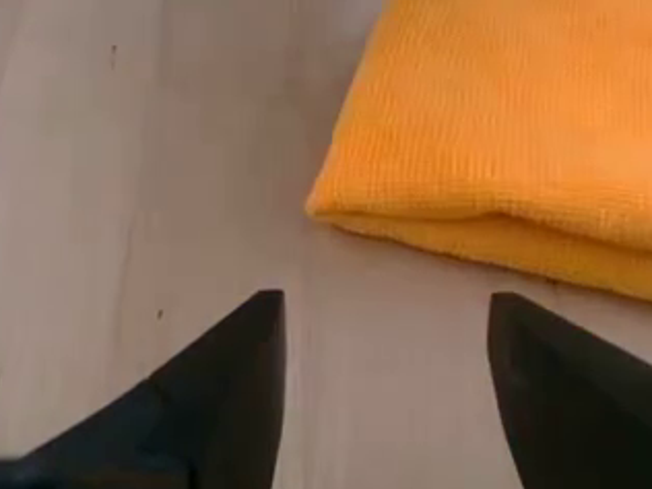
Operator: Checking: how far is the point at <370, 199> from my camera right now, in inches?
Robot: 6.7 in
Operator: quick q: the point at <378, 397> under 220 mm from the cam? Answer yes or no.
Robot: yes
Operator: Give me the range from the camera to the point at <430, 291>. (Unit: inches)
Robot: 6.8 in
